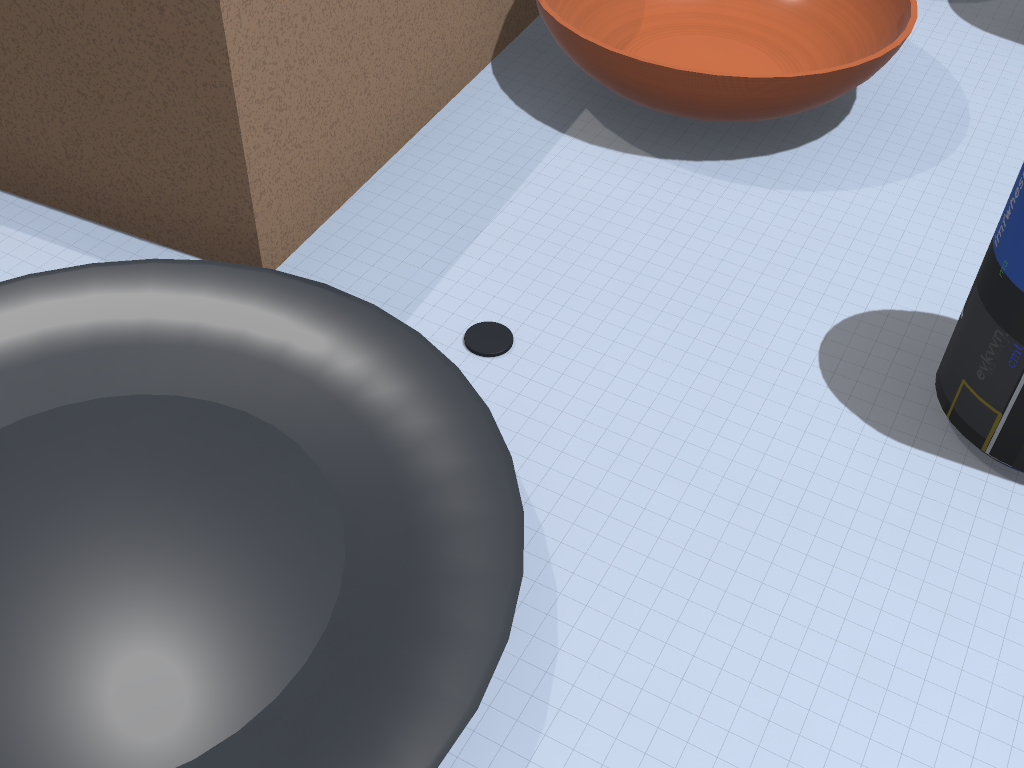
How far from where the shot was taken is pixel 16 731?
0.29 metres

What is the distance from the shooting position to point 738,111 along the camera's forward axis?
490 mm

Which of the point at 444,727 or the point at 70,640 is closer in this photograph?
the point at 444,727

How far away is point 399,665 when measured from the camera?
0.976 feet

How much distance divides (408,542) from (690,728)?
9.8cm

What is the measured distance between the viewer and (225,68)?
373mm

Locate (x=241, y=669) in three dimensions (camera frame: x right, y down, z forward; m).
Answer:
(-0.076, 0.080, 0.305)

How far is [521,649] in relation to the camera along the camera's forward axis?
31.7 cm

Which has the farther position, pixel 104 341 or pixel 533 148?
pixel 533 148

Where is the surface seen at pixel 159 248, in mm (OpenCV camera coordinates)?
(-145, -56, 449)

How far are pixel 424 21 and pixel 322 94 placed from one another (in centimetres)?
8.4

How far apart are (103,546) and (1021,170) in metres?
0.31

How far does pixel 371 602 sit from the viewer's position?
319mm

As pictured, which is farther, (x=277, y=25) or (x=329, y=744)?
(x=277, y=25)

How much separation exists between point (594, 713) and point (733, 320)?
0.596 ft

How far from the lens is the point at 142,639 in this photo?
1.021ft

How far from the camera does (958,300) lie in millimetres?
440
